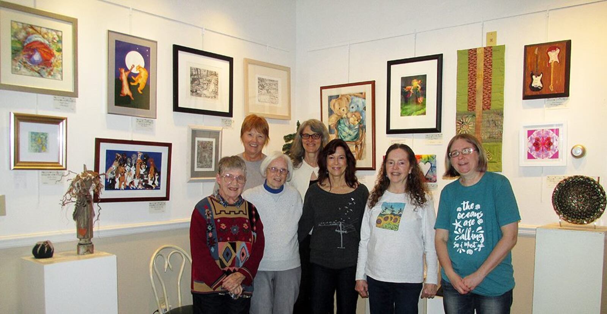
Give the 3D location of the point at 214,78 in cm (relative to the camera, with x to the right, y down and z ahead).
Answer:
(-76, -67, 390)

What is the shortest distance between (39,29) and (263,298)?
216cm

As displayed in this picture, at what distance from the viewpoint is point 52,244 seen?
2885 mm

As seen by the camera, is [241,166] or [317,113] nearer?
[241,166]

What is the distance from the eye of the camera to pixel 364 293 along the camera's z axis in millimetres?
2691

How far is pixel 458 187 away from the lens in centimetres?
256

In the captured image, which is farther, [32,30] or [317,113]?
[317,113]

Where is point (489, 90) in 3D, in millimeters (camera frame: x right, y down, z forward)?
(1456, -522, 3568)

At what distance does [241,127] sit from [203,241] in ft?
4.57

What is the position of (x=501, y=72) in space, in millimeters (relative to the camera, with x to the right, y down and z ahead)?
(1531, -656, 3521)

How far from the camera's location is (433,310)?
331cm

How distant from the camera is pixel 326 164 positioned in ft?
9.70

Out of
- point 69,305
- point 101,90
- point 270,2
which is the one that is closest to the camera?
point 69,305

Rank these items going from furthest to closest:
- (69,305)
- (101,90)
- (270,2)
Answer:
(270,2) > (101,90) > (69,305)

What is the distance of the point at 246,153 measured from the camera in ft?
11.2

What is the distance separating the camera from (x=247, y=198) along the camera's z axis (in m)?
2.90

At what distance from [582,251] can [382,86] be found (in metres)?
2.14

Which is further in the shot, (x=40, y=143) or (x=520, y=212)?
(x=520, y=212)

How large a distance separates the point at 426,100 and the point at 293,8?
6.03 feet

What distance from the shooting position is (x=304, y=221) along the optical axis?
114 inches

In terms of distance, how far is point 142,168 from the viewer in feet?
11.1

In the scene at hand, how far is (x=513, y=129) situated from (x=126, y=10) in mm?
3010

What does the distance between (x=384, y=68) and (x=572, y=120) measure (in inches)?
62.9
